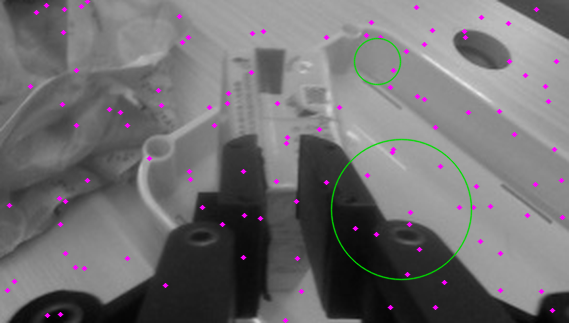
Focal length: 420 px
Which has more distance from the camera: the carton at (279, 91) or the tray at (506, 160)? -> the tray
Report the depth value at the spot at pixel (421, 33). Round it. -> 15 in
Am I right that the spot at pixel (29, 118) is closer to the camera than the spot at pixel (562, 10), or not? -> yes
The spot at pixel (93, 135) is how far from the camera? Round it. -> 8 in
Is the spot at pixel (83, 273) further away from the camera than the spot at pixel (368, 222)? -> yes
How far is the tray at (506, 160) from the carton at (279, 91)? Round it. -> 8 in
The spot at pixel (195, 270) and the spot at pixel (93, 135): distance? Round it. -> 6 in
